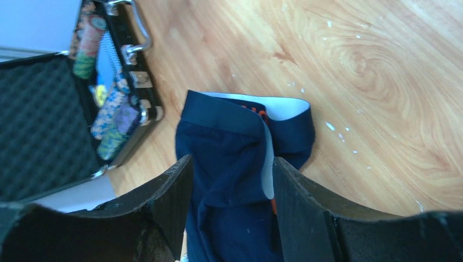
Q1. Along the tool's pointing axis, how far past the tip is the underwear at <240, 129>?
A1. 2.4 inches.

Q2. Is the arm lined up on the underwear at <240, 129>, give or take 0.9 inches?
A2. No.

